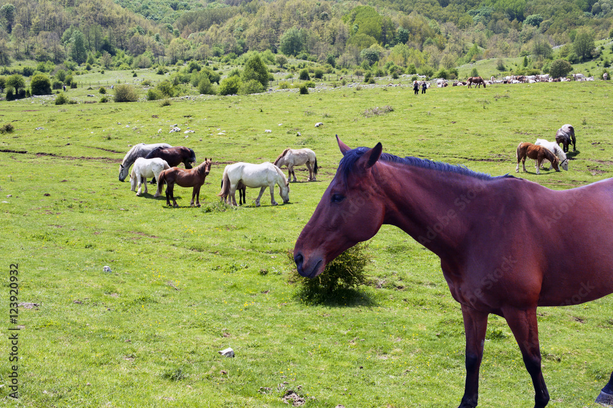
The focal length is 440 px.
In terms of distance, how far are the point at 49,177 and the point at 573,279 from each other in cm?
2828

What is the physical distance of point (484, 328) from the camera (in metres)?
4.62

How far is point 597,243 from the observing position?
14.8 ft

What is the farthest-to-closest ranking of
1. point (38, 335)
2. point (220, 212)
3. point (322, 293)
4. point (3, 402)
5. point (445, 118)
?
point (445, 118) → point (220, 212) → point (322, 293) → point (38, 335) → point (3, 402)

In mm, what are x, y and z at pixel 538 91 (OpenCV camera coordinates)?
(26516, -12890, 50062)

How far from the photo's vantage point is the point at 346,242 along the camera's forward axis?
411 cm

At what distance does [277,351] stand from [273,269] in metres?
5.00

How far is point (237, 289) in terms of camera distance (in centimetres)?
1150

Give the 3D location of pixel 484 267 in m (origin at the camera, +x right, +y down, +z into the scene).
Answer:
(1.69, 0.60, 4.16)

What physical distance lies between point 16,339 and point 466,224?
7151 mm

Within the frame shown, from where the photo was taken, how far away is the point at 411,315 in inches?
401

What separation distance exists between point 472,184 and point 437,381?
4.02 metres

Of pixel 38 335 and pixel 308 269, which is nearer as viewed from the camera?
pixel 308 269

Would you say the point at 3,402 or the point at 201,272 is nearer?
the point at 3,402

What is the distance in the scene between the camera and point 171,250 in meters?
14.6

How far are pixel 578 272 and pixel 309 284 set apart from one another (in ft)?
23.5

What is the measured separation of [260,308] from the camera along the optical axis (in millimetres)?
10297

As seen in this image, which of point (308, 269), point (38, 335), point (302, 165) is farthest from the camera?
point (302, 165)

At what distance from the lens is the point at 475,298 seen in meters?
4.25

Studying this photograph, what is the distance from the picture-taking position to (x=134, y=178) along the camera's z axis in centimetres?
2416

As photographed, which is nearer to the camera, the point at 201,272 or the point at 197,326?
the point at 197,326

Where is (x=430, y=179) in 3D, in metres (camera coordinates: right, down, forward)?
(1.26, -0.25, 4.45)

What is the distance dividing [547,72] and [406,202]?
8327 cm
